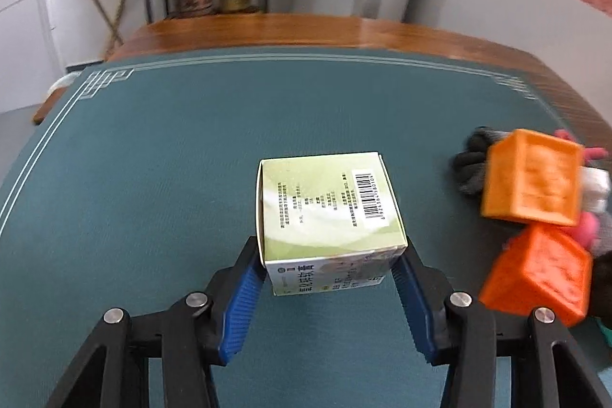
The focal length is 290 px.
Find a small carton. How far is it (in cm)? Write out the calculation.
Pixel: (329, 212)
Opposite edges: (256, 228), (402, 218)
Span in pixels = √((402 - 256)² + (228 - 218)²) = 146 px
Real span ≈ 5.0 cm
Depth = focal length × real span / span in pixels = 290 × 5.0 / 146 = 9.9 cm
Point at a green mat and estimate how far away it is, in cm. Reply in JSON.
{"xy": [133, 193], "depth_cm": 19.5}
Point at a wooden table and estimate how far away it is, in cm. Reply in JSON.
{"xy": [325, 30], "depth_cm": 46.8}
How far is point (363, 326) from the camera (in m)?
0.151
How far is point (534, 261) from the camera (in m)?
0.126
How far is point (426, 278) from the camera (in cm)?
8.6
